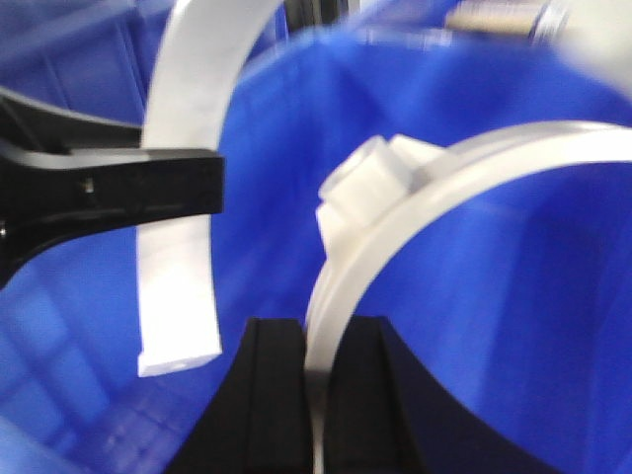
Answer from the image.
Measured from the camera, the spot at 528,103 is 41.7 centimetres away.
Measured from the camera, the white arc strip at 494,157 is 9.6 centimetres away.
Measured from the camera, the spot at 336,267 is 10.4 centimetres away.
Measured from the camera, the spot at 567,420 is 30.7 centimetres away.
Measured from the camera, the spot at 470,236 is 44.3 centimetres away.
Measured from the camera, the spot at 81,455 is 29.4 centimetres away.
